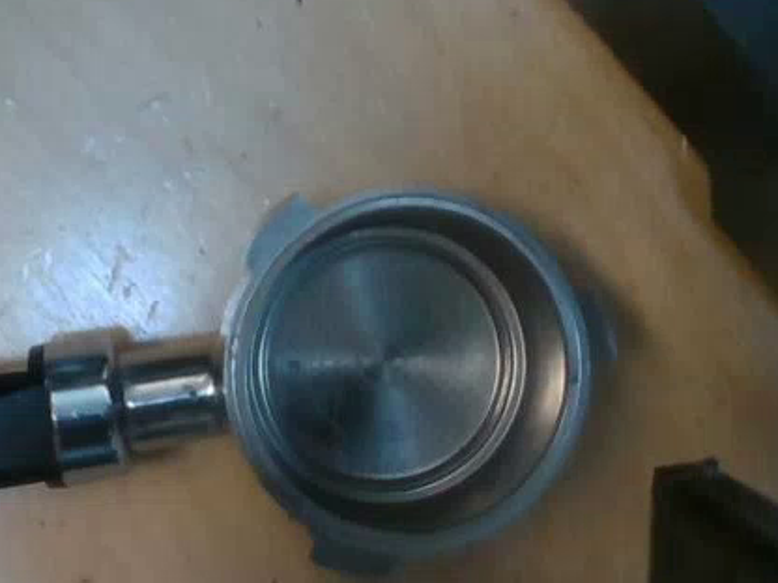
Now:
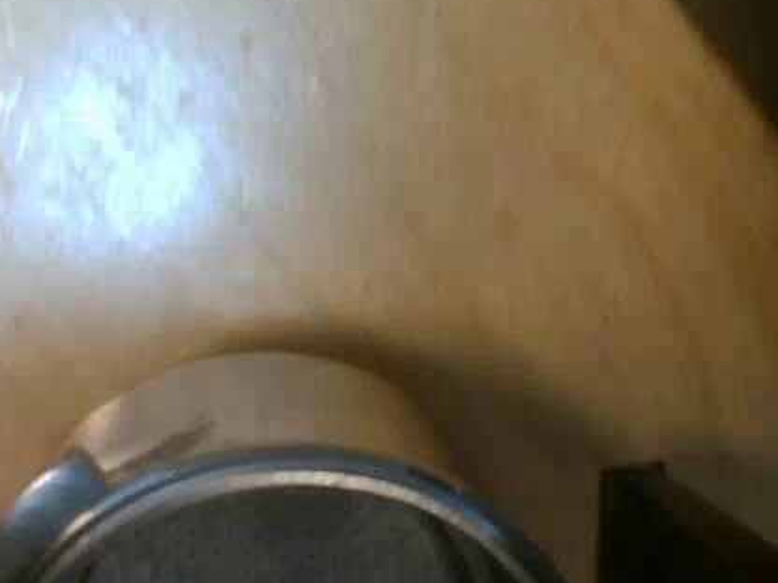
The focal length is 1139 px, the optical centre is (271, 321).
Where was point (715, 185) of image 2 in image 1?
[621, 151]
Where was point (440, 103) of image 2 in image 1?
[459, 107]
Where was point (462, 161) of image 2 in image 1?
[474, 141]
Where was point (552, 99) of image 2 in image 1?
[523, 103]
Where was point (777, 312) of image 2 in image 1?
[665, 227]
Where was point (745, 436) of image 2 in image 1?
[655, 305]
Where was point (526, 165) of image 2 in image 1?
[511, 142]
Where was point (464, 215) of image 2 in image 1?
[477, 173]
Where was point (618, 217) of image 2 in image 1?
[567, 172]
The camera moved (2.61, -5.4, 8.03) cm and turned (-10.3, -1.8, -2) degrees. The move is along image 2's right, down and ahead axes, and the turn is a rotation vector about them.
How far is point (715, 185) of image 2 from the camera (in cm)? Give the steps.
Same point in image 1: (621, 151)
Lens distortion: small
Without the rotation = (621, 151) rotated by (10.3, 1.8, 2) degrees = (687, -56)
Parallax in y = -56 − 185 = -241 px
Pixels from centre = -56 − 321 = -377 px
Depth = (focal length × move down − pixels from centre × move ahead) ÷ parallax = (1139 × (-5.4) − (-377) × 8.03) ÷ (-241) = (-6150.6 − (-3027.31)) ÷ (-241) = -3123.29 ÷ (-241) = 13.0 cm
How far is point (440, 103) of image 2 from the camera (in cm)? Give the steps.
Same point in image 1: (459, 107)
Lens distortion: small
Without the rotation = (459, 107) rotated by (10.3, 1.8, 2) degrees = (518, -109)
Parallax in y = -109 − 103 = -212 px
Pixels from centre = -109 − 321 = -430 px
Depth = (focal length × move down − pixels from centre × move ahead) ÷ parallax = (1139 × (-5.4) − (-430) × 8.03) ÷ (-212) = (-6150.6 − (-3452.9)) ÷ (-212) = -2697.7 ÷ (-212) = 12.7 cm
